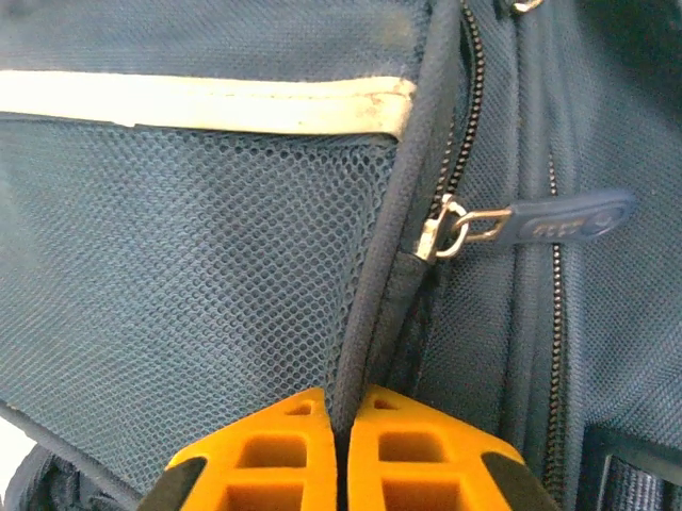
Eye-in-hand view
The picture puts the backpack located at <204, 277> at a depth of 9.3cm.
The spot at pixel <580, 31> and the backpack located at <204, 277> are 11.4cm apart.
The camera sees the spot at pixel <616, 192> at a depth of 9.8cm.
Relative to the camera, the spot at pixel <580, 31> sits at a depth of 10.8cm.
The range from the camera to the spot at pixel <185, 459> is 6.3cm.
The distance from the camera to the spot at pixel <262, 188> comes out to 8.7cm.
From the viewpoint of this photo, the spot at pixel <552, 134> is 10.3cm away.
